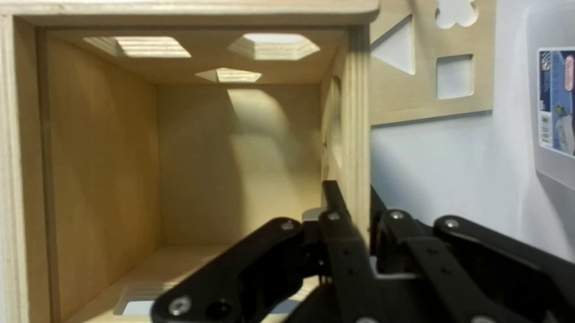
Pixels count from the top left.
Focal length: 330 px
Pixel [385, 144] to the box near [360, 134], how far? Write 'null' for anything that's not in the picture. 161 mm
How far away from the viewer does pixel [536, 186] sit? 319 mm
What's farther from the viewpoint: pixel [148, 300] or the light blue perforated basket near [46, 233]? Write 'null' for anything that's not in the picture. null
